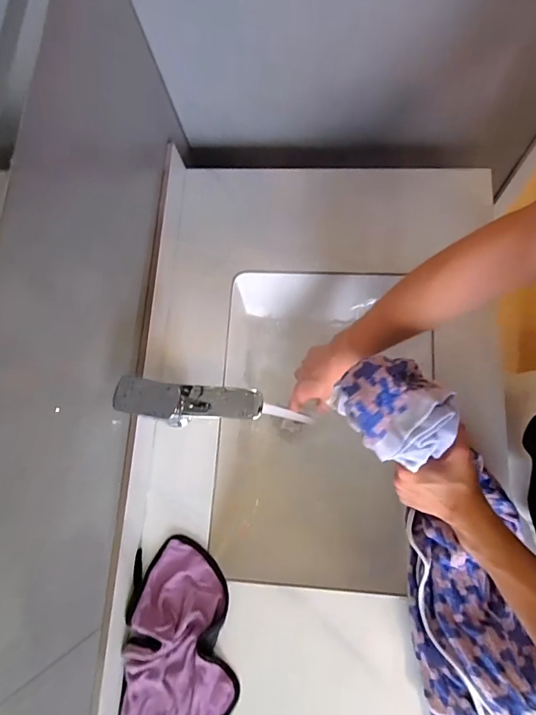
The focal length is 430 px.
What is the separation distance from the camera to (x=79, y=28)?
527 millimetres

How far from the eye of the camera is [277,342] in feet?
2.40

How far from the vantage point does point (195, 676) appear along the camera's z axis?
0.53 m

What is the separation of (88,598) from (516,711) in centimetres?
47.4

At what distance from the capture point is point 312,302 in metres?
0.71

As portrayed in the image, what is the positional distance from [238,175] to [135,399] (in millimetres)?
437

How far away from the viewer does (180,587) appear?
0.57 metres

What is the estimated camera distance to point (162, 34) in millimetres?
581

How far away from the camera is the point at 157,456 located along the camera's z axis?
0.63m

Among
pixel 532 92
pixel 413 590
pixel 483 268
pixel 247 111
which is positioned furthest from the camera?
pixel 247 111

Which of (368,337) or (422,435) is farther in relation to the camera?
(368,337)

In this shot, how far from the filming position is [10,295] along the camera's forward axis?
0.67 meters

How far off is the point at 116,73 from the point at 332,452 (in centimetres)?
61.8

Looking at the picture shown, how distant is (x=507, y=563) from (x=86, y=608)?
1.503 ft

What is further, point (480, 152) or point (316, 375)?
point (480, 152)

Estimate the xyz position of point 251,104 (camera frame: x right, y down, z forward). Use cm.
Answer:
(-2.5, -39.9, 68.2)

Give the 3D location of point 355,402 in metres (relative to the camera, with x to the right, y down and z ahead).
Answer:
(0.087, 0.045, 0.426)

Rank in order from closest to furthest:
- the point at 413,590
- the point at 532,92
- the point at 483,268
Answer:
the point at 483,268 < the point at 413,590 < the point at 532,92

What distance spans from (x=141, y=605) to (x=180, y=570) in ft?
0.20

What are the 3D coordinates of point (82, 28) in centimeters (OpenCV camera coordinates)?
(-22.2, -39.5, 52.8)

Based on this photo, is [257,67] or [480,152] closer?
[257,67]

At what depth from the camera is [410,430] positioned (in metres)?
0.42

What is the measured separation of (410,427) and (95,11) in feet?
1.94
